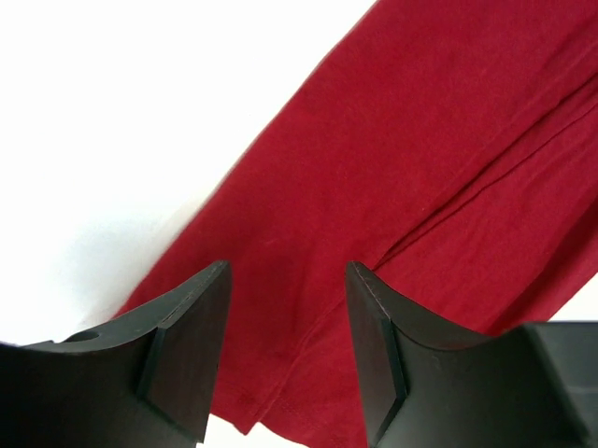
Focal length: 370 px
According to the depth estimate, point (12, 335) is 7.8 inches from the camera.
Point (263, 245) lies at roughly 7.9 inches from the camera.
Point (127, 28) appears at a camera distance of 6.2 inches.
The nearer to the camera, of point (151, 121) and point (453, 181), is point (151, 121).
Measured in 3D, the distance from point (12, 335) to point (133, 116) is 5.6 inches.
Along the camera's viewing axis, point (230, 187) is 7.4 inches out.
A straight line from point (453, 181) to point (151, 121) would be 6.5 inches long.
